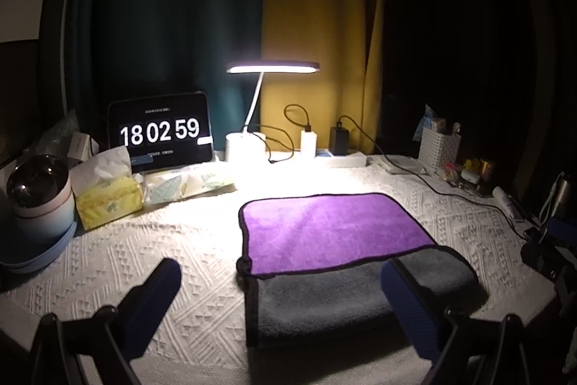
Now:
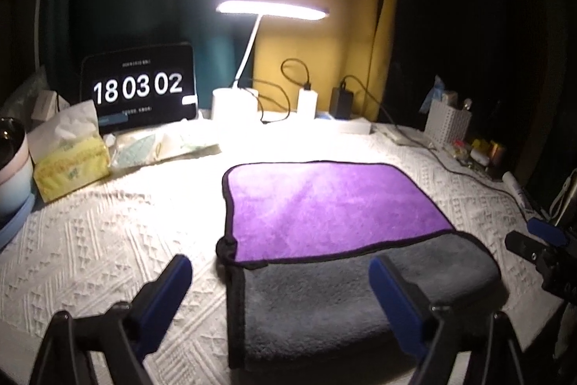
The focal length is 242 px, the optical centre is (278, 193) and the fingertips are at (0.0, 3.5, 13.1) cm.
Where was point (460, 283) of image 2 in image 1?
[433, 286]
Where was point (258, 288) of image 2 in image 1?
[268, 292]
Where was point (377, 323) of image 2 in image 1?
[356, 314]
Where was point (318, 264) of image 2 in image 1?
[314, 275]
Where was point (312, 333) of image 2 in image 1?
[306, 320]
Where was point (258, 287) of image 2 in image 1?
[268, 291]
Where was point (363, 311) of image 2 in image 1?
[347, 307]
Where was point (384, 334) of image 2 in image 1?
[363, 322]
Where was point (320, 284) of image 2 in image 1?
[315, 289]
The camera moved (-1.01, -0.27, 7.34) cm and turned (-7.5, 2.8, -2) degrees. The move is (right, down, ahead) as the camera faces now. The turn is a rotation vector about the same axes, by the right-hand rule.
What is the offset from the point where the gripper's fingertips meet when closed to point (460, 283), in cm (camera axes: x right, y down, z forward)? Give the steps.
Same point in image 1: (433, 286)
Lens distortion: too large to triangulate
Estimated depth ≈ 17.3 cm
Right of the camera ≈ 17.7 cm
Down from the camera ≈ 8.8 cm
From the fingertips = (right, down, depth) − fingertips = (17.7, 8.8, 17.3) − (0.0, 3.5, 13.1) = (17.7, 5.3, 4.2) cm
Between the fingers? no
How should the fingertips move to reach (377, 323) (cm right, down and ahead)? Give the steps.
Same point in image 1: (356, 314)
Lens distortion: large, but it has little effect on this depth
With the camera's turn undone = (356, 314) rotated by (7.5, -2.8, 2) degrees = (336, 278)
Disparity in y = 278 − 323 = -45 px
Pixels from centre = 278 − 193 = 85 px
Depth = (focal length × move down − pixels from centre × move ahead) ÷ disparity = (242 × (-0.27) − 85 × 7.34) ÷ (-45) = (-65.34 − 623.9) ÷ (-45) = -689.24 ÷ (-45) = 15.3 cm
Right of the camera ≈ 7.5 cm
Down from the camera ≈ 9.9 cm
From the fingertips = (right, down, depth) − fingertips = (7.5, 9.9, 15.3) − (0.0, 3.5, 13.1) = (7.5, 6.4, 2.2) cm
Between the fingers? no
